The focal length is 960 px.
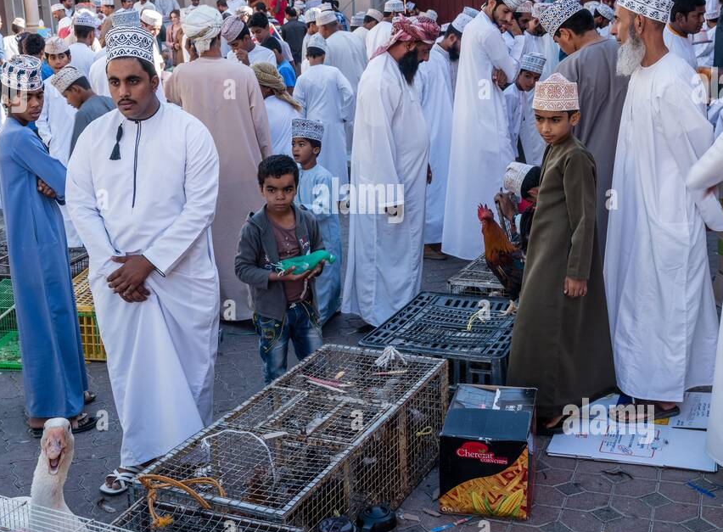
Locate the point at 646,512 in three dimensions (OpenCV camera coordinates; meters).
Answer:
(1.10, 0.95, 3.72)

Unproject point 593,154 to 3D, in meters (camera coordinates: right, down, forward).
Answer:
(1.17, -0.56, 4.82)

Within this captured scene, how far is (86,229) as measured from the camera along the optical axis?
389 cm

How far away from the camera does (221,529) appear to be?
10.2 feet

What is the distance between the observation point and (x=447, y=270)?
721cm

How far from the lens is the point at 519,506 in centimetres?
371

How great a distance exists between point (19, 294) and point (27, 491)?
0.96 meters

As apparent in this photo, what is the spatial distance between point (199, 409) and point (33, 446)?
42.8 inches

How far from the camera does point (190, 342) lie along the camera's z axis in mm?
3994

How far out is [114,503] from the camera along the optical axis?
4032 millimetres

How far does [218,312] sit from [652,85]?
2.15 metres

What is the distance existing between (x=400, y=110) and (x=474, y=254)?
5.79 ft

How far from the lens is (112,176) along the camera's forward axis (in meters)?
3.85

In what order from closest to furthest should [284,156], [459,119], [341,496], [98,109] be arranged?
[341,496]
[284,156]
[98,109]
[459,119]

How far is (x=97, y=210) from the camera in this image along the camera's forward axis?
12.9 ft

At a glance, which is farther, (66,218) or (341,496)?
(66,218)

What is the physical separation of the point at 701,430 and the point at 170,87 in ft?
12.6

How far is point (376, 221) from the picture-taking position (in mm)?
5948

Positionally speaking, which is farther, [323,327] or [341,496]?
[323,327]

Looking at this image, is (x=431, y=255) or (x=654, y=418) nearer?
(x=654, y=418)

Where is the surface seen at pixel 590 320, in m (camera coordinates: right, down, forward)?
(1.02, 0.24, 4.29)

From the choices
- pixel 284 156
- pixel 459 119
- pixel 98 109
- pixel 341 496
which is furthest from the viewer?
pixel 459 119

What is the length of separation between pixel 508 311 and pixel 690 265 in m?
1.08
